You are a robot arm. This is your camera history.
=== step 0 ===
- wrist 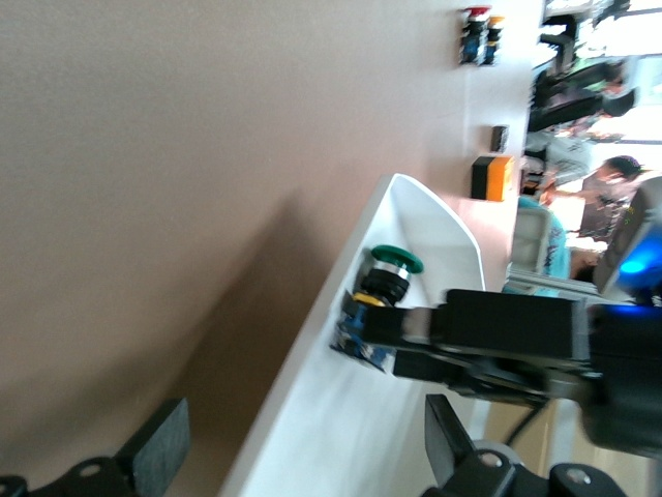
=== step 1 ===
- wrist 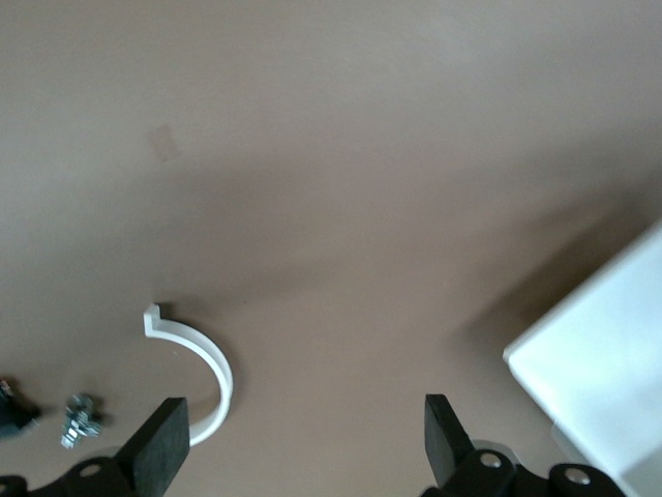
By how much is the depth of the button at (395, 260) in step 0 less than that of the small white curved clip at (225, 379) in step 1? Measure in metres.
0.145 metres
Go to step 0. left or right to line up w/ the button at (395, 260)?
right
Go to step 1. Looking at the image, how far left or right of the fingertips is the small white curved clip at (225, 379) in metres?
0.109 metres to the left
